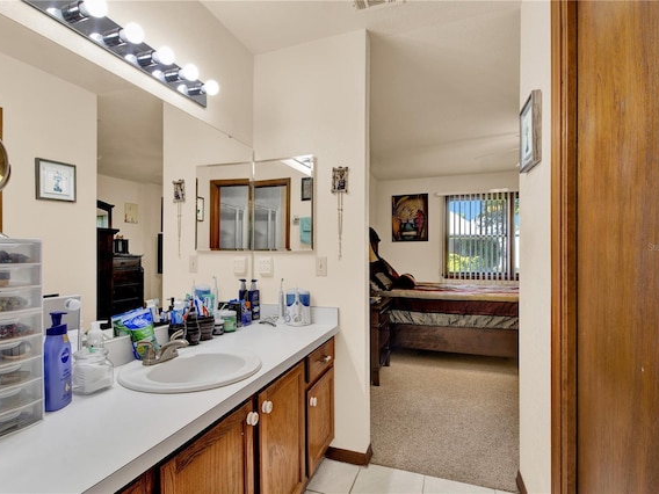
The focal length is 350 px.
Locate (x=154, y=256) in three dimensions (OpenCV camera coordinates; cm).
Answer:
(-83, 5, 163)

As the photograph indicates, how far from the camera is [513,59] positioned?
241cm

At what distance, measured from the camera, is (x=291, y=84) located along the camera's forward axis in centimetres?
224

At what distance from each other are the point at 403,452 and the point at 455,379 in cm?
145

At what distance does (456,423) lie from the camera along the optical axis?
8.38 feet

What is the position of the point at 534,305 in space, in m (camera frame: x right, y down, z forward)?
(0.94, 0.27, 1.63)

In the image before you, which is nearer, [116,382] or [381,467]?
[116,382]

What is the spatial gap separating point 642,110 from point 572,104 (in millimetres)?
434

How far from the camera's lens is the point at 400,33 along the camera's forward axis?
2116 millimetres

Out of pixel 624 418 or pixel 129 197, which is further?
pixel 129 197

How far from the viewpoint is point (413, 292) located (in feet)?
12.5

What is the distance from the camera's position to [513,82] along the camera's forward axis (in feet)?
9.04

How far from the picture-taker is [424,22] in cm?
202

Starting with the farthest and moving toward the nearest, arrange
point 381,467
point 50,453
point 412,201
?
point 412,201
point 381,467
point 50,453

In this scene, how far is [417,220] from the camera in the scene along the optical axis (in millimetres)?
6442

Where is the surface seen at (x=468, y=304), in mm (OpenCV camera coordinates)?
(1445, 601, 3681)

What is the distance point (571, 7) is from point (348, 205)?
4.14ft

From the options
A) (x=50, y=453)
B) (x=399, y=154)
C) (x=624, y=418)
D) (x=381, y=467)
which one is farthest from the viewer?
(x=399, y=154)

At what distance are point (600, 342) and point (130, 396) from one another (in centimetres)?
142

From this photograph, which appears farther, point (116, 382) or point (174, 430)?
point (116, 382)

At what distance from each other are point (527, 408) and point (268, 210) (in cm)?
183

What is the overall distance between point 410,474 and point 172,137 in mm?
2257

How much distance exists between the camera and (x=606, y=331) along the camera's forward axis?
1.03 meters
